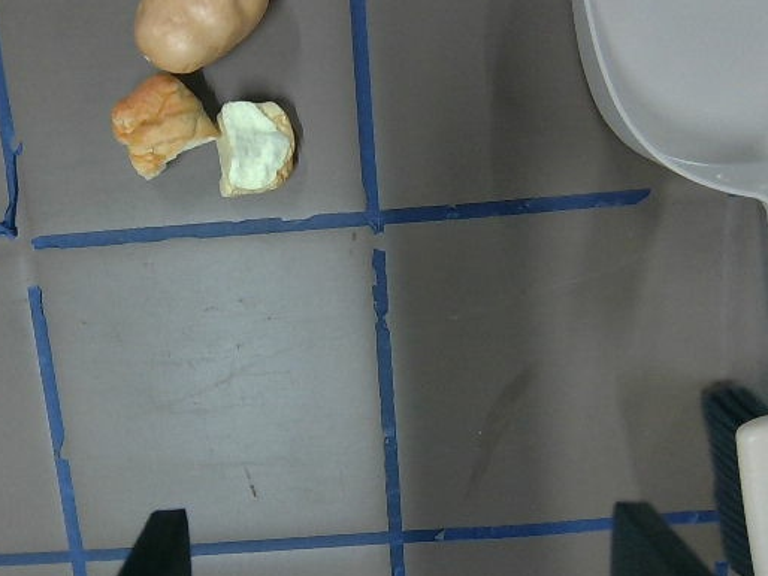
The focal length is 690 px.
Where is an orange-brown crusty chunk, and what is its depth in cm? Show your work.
Location: (160, 121)
Edge pixels: (125, 144), (197, 99)
Apparent size = sqrt((197 - 125)^2 + (144 - 99)^2) = 85 px
Actual size ≈ 5.2 cm
Distance = focal length * actual size / apparent size = 690 * 5.2 / 85 = 42.2 cm
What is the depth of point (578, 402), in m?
0.489
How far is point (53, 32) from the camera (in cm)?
44.5
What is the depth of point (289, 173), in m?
0.449
